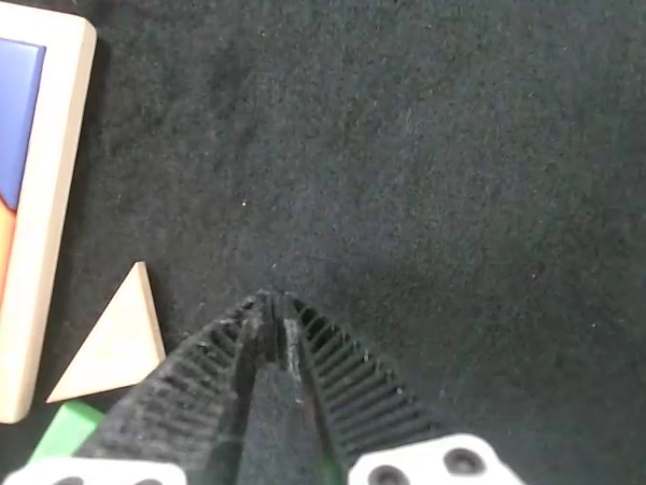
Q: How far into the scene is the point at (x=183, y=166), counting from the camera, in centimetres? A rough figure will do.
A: 16 centimetres
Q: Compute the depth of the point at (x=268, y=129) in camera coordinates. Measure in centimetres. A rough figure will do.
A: 17 centimetres
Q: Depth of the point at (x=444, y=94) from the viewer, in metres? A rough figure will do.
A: 0.17 metres
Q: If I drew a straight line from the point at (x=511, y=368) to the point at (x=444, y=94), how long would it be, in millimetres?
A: 96 millimetres
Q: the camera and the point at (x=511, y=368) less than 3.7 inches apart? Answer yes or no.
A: no
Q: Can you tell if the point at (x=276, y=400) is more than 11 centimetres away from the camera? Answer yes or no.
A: yes
